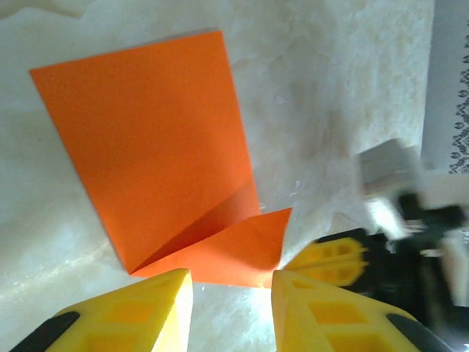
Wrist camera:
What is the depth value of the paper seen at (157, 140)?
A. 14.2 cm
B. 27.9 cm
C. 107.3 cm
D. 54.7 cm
A

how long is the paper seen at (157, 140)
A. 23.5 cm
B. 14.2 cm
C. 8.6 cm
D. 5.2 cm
B

